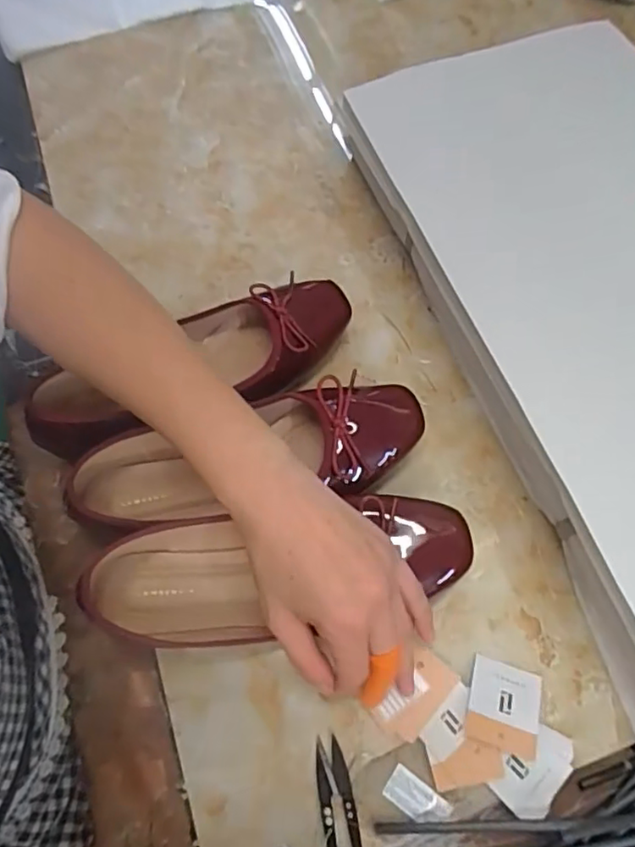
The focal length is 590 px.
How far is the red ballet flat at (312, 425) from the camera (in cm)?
41.5
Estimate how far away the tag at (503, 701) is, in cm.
37.2
